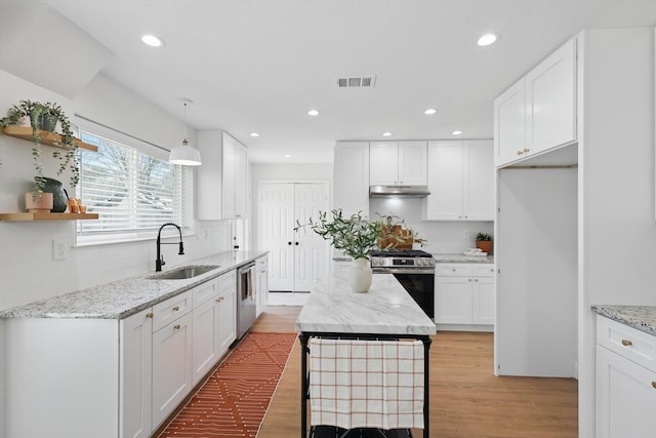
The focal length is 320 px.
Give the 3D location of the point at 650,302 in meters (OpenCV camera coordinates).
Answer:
(1.85, 0.48, 1.85)

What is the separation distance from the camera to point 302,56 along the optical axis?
2172 millimetres

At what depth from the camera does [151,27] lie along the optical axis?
6.01 feet

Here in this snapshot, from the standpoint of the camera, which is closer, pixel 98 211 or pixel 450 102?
pixel 98 211

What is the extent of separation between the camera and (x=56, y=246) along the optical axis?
2.03 metres

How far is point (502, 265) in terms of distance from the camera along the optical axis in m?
2.87

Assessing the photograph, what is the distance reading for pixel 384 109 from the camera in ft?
10.5

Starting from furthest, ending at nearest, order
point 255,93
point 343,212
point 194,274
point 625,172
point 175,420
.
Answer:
1. point 343,212
2. point 194,274
3. point 255,93
4. point 175,420
5. point 625,172

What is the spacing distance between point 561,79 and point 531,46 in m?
0.28

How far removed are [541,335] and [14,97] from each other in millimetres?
4154

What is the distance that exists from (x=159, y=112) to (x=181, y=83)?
0.83 meters

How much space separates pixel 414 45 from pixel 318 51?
617mm

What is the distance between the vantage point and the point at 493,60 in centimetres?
221

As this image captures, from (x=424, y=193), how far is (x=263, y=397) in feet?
10.3

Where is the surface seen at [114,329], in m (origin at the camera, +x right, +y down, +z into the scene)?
(-1.11, 0.58, 1.67)

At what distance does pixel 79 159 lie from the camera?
2289 millimetres

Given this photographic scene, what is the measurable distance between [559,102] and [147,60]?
275 centimetres

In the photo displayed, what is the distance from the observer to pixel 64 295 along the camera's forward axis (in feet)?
6.70

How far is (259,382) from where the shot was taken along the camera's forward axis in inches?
109

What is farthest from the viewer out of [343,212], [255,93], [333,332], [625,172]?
[343,212]

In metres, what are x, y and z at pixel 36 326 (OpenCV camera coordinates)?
(-1.51, 0.56, 1.66)
